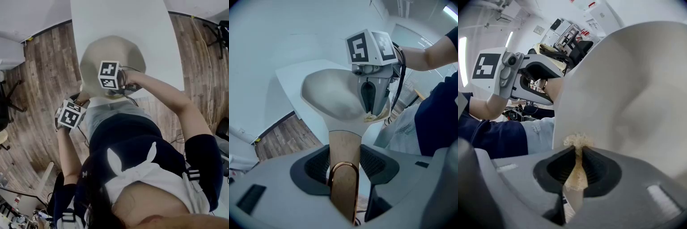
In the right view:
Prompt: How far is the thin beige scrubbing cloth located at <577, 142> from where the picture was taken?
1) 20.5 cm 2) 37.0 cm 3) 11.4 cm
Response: 3) 11.4 cm

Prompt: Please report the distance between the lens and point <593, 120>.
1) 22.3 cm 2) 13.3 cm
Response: 2) 13.3 cm

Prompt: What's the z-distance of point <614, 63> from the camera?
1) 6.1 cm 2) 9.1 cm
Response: 2) 9.1 cm

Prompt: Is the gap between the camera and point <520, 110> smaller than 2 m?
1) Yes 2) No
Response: 1) Yes

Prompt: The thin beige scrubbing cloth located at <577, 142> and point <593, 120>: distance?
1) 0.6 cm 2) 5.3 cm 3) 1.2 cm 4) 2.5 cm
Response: 2) 5.3 cm

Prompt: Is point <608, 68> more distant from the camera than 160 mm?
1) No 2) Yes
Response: 1) No

